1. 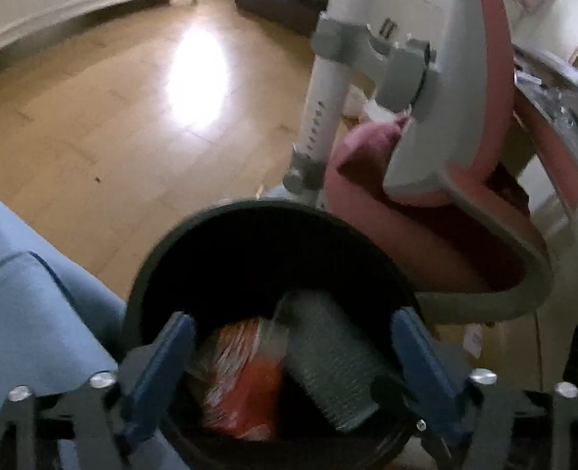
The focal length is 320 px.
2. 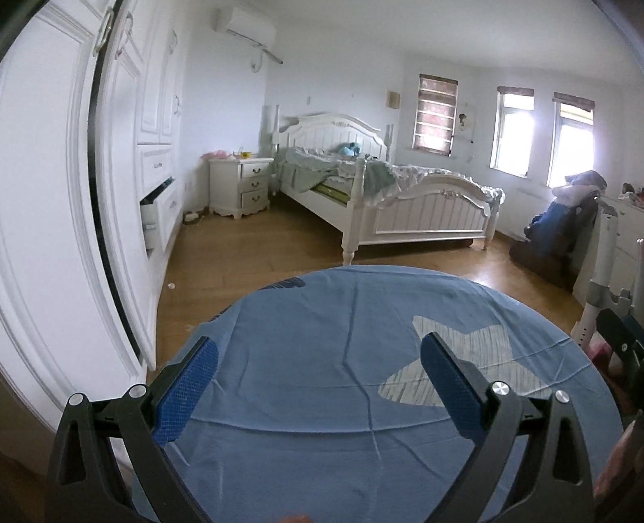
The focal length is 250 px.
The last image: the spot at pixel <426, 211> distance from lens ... 181.3 centimeters
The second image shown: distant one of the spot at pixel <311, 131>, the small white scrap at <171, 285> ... The spot at pixel <311, 131>
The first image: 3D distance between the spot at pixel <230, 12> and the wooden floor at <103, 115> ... 167.6 centimeters
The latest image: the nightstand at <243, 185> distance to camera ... 232.6 centimeters
